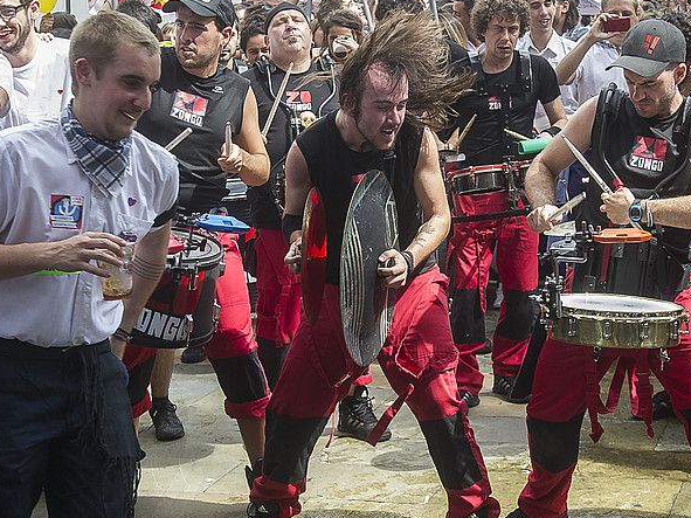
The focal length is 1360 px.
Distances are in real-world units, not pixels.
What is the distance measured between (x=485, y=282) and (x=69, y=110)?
150 inches

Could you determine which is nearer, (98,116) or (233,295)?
(98,116)

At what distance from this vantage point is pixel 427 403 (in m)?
5.13

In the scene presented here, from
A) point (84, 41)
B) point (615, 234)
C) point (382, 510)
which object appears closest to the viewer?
point (84, 41)

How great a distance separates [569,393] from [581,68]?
4.16 meters

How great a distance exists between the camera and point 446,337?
517 cm

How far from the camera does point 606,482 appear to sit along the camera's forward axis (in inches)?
240

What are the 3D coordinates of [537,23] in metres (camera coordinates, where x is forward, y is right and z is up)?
(9.02, 1.29, 1.58)

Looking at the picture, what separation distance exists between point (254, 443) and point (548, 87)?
9.28 ft

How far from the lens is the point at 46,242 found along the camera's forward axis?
12.7 ft

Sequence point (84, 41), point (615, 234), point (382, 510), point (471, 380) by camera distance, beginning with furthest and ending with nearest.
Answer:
1. point (471, 380)
2. point (382, 510)
3. point (615, 234)
4. point (84, 41)

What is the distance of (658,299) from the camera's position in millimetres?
4943

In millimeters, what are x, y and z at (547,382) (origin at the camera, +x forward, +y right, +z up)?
(5162, 770, -471)

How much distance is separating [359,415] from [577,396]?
7.10 ft

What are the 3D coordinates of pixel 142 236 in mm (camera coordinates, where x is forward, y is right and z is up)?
(4226, -624, 70)

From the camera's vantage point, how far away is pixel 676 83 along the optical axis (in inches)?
204

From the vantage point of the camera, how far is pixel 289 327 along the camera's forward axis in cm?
661

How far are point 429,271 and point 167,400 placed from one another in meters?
2.38

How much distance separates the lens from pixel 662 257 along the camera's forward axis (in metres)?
5.01

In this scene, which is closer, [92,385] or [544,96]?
[92,385]

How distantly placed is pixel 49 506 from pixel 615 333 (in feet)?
6.27

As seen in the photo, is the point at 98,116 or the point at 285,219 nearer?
the point at 98,116

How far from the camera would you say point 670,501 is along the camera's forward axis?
5.81m
